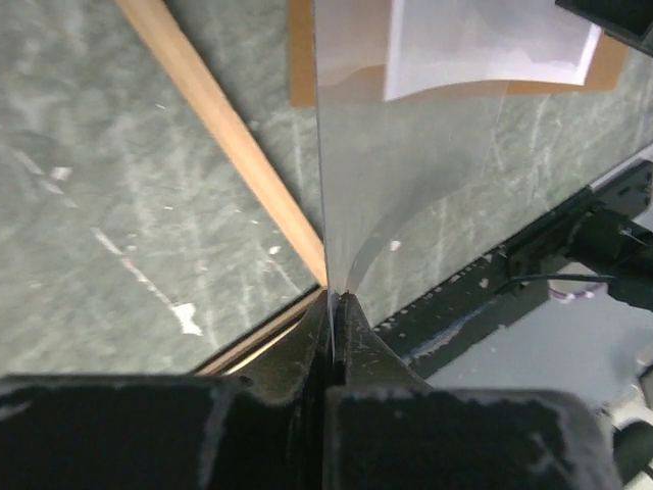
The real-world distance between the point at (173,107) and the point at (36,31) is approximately 7 centimeters.
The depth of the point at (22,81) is 23 centimeters.
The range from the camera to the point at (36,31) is 22 centimeters.
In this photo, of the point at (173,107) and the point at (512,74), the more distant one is the point at (512,74).
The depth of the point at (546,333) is 54 centimeters.
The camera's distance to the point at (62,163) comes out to 26 centimeters.
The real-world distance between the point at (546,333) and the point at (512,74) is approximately 35 centimeters.
